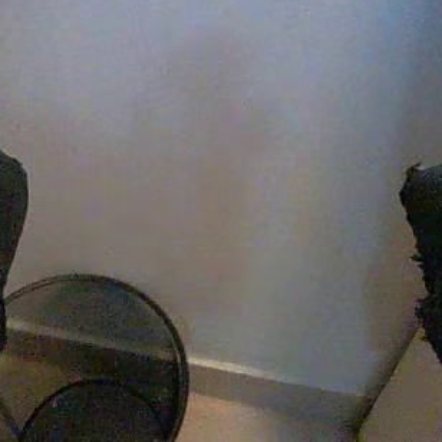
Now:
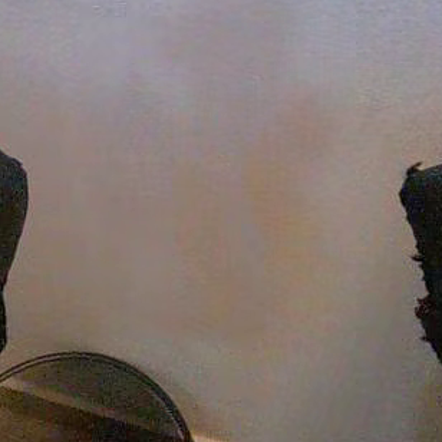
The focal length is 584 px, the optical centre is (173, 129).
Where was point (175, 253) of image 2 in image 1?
[159, 157]
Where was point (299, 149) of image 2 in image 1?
[244, 50]
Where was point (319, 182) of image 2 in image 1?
[261, 77]
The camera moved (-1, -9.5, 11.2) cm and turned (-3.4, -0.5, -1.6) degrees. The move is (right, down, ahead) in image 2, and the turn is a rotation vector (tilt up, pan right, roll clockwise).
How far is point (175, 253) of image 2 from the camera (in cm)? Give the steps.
Match in image 1: (159, 157)
Lens distortion: small
Corrected for the turn = (159, 157) rotated by (3.4, 0.5, 1.6) degrees = (164, 122)
Parallax in y = 122 - 253 = -131 px
Pixels from centre = 122 - 129 = -7 px
Depth = (focal length * move down - pixels from centre * move ahead) / parallax = (584 * (-9.5) - (-7) * 11.2) / (-131) = (-5548 - (-78.4)) / (-131) = -5469.6 / (-131) = 41.8 cm
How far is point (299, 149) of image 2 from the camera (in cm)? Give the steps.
Match in image 1: (244, 50)
Lens distortion: small
Corrected for the turn = (244, 50) rotated by (3.4, 0.5, 1.6) degrees = (253, 16)
Parallax in y = 16 - 149 = -133 px
Pixels from centre = 16 - 129 = -113 px
Depth = (focal length * move down - pixels from centre * move ahead) / parallax = (584 * (-9.5) - (-113) * 11.2) / (-133) = (-5548 - (-1265.6)) / (-133) = -4282.4 / (-133) = 32.2 cm
